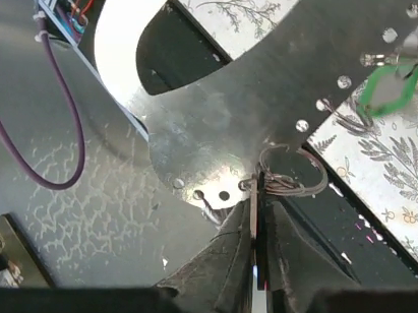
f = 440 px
Behind pixel (247, 237), at a greater camera distance, sits the green key @ (388, 88), by 20.6 centimeters.
The distance from pixel (203, 158) to the green key @ (388, 88) is 21.5 centimeters.
The estimated depth of pixel (78, 149) from the camera is 56.1 centimeters.
The distance from the camera to pixel (32, 195) is 64.4 centimeters.
Of pixel (361, 189) and pixel (159, 67), the more distant from the viewpoint is pixel (159, 67).
Comparing pixel (344, 246) and pixel (203, 158), the smaller distance from the camera belongs to pixel (203, 158).
